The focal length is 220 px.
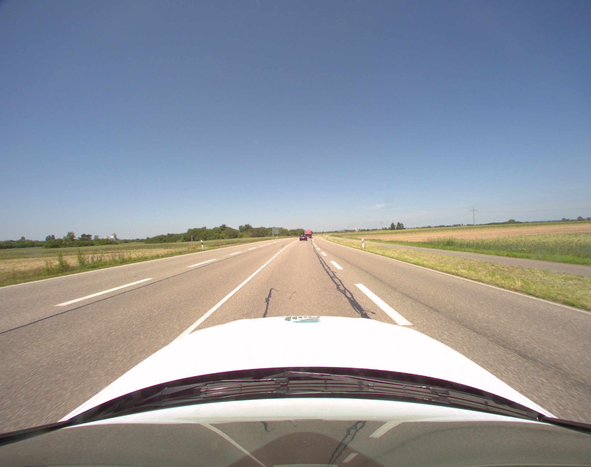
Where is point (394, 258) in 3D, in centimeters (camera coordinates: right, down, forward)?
(571, 157, 1332)

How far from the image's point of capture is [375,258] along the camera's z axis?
13.5 meters

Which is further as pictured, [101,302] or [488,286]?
[488,286]

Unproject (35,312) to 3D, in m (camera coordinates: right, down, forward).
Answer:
(-5.48, 1.64, 4.58)

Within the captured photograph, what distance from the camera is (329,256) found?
1518 centimetres

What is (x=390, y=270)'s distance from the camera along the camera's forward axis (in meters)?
9.01

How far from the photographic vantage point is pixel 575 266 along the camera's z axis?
903 cm

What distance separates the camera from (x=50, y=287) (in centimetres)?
665

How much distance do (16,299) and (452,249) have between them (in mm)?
22933

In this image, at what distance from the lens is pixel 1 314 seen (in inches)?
175

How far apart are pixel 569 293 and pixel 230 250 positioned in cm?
2156

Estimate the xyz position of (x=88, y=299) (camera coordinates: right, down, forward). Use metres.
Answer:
(-5.26, 1.64, 5.50)

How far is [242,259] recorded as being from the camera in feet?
45.9

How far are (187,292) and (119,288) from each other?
2407 millimetres

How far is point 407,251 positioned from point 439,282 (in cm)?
1151

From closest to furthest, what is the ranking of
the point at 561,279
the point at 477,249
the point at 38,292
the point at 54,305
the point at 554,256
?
1. the point at 54,305
2. the point at 38,292
3. the point at 561,279
4. the point at 554,256
5. the point at 477,249

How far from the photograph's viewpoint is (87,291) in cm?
612

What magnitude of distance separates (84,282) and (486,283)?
12.9 metres

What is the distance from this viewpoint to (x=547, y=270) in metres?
8.10

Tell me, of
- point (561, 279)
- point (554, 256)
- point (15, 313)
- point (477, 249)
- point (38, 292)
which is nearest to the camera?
point (15, 313)

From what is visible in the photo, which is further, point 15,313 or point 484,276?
point 484,276

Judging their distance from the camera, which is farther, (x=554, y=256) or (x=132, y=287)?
(x=554, y=256)

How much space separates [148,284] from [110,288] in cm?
95
